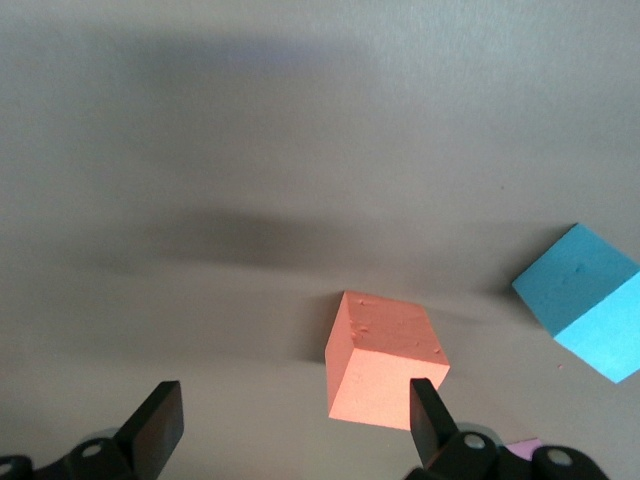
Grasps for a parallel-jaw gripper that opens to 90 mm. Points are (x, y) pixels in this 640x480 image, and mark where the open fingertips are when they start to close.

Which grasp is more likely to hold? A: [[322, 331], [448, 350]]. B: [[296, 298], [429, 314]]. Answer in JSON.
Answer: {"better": "A", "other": "slips"}

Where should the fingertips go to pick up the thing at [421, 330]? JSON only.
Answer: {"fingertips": [[319, 376], [443, 334]]}

